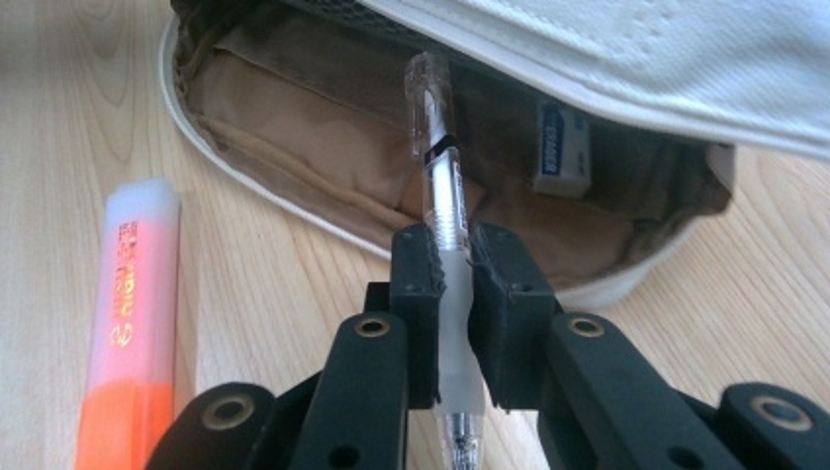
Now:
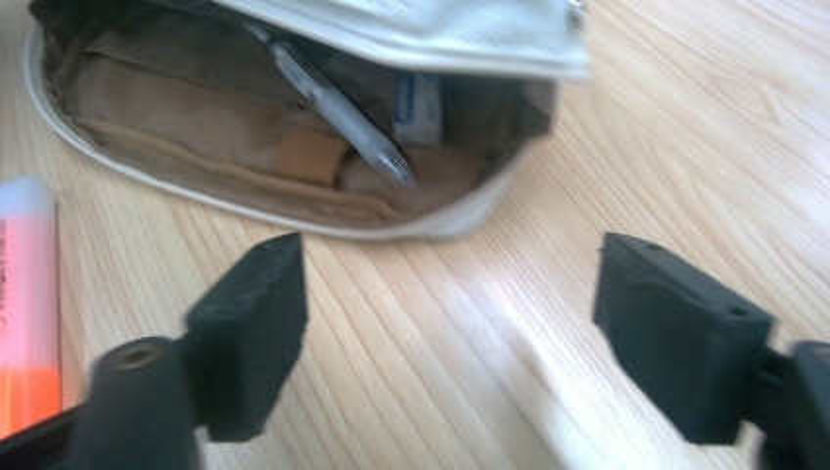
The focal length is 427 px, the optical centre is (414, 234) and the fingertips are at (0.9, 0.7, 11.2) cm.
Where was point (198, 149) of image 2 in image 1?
[318, 167]
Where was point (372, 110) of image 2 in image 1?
[510, 152]
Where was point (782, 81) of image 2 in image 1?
out of view
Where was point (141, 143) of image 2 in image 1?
[261, 153]
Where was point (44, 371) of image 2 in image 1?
[161, 387]
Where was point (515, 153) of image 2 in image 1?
[678, 231]
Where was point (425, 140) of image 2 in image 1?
[568, 194]
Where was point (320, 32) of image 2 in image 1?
[517, 67]
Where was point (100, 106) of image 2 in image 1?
[223, 107]
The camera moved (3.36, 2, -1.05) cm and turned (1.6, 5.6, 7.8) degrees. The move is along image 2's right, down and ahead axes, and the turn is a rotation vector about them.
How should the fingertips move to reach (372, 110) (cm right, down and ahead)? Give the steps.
Match in image 1: (510, 152)
Lens distortion: small
Corrected for the turn = (510, 152) rotated by (-1.6, -5.6, -7.8) degrees = (456, 156)
Disparity in x = 456 - 372 = 84 px
Pixels from centre = 456 - 414 = 42 px
Depth = (focal length * move right - pixels from centre * move ahead) / disparity = (427 * 3.36 - 42 * (-1.05)) / 84 = (1434.72 - (-44.1)) / 84 = 1478.82 / 84 = 17.6 cm
Right of the camera = (x - centre x) * depth / focal length = (372 - 414) * 17.6 / 427 = -1.7 cm
Down from the camera = (y - centre y) * depth / focal length = (110 - 234) * 17.6 / 427 = -5.1 cm
Offset = (right, down, depth) - fingertips = (-1.7, -5.1, 17.6) - (0.9, 0.7, 11.2) = (-2.6, -5.8, 6.4) cm
Would closing now pinch that exact spot? no
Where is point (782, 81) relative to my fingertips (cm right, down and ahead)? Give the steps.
Match in image 1: out of view, so can't triangulate
Depth by eye: about 18.6 cm
Right of the camera: about 16.2 cm
Down from the camera: about -6.7 cm
Offset = (right, down, depth) - fingertips = (16.2, -6.7, 18.6) - (0.9, 0.7, 11.2) = (15.3, -7.4, 7.4) cm
Would closing now pinch that exact spot? no
